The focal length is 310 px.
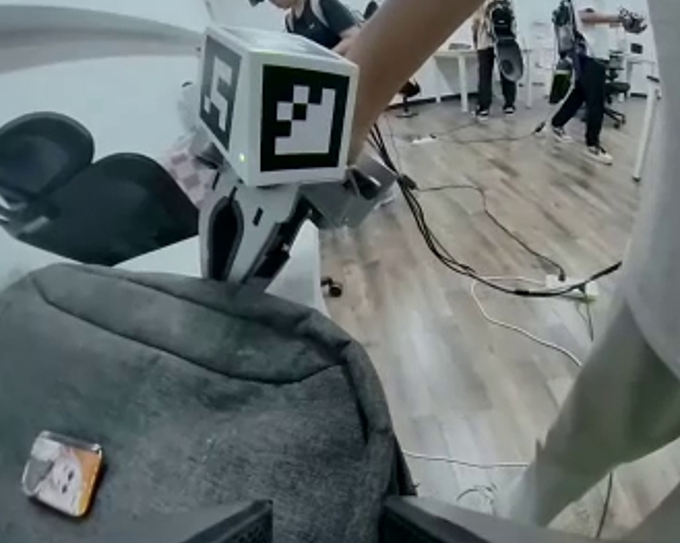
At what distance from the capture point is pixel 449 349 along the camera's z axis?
1.08m

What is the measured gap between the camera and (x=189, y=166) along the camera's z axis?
1412 millimetres

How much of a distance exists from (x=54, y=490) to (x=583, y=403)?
1.539ft

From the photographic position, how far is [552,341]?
102.6cm

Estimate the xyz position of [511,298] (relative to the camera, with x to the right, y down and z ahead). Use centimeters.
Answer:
(71.9, 8.8, 123.2)

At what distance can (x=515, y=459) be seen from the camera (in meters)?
0.73

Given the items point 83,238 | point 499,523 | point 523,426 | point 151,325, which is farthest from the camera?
point 523,426

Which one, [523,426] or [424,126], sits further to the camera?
[424,126]

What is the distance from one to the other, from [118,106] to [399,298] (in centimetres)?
159.0

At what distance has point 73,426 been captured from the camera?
143 millimetres

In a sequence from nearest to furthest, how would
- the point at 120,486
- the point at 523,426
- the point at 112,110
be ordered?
the point at 120,486 → the point at 523,426 → the point at 112,110

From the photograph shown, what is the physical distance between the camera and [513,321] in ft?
3.73

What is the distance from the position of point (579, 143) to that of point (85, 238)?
3.64m

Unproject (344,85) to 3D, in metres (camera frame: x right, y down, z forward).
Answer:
(0.003, -0.096, 0.156)

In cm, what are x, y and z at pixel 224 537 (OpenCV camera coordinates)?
(-3.2, 7.2, 6.2)

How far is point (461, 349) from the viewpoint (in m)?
1.07

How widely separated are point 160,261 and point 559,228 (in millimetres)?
1887

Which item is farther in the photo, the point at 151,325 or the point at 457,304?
the point at 457,304

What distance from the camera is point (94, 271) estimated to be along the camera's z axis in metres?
0.24

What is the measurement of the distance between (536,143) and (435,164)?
3.595ft

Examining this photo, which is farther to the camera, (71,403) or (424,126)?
(424,126)

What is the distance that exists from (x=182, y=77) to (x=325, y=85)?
2.71 m

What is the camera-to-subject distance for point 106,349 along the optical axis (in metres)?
0.18
